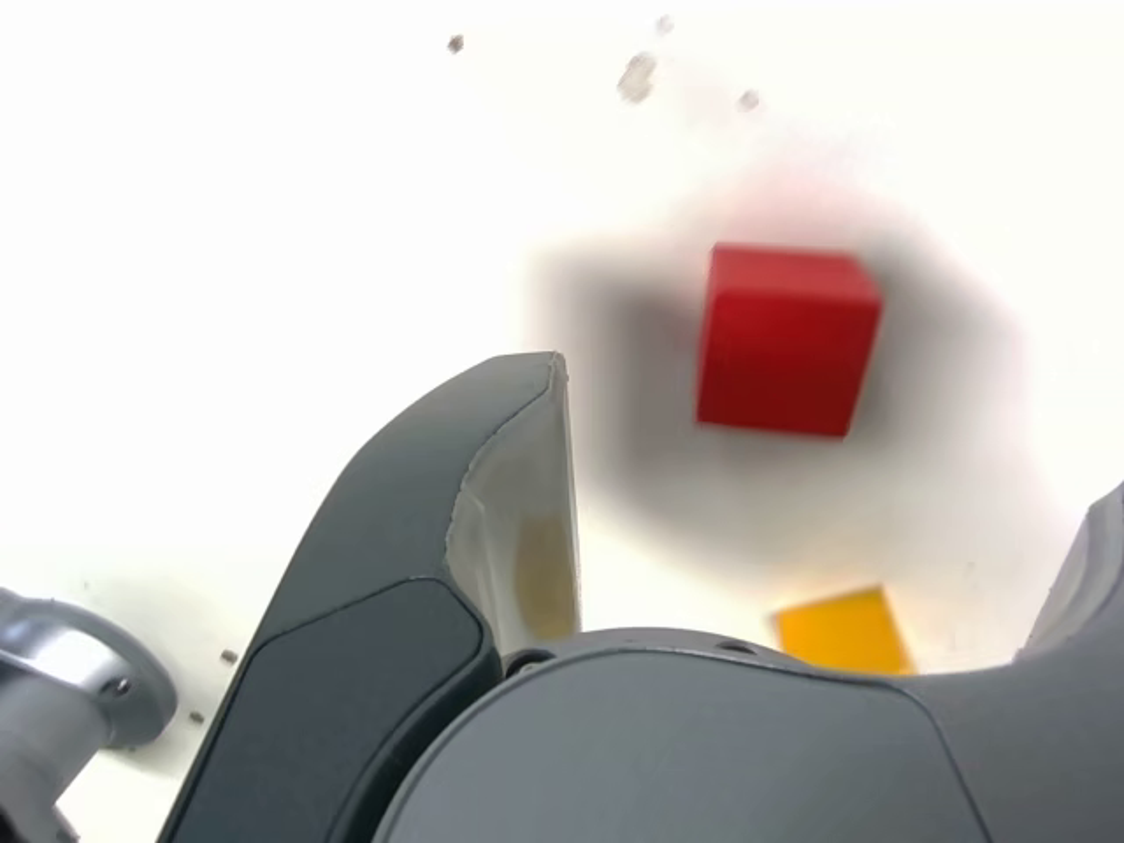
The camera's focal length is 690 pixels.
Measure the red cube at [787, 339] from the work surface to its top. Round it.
4cm
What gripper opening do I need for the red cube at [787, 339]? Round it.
4cm
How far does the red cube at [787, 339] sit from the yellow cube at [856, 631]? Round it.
14cm
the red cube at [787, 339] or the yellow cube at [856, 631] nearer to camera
The red cube
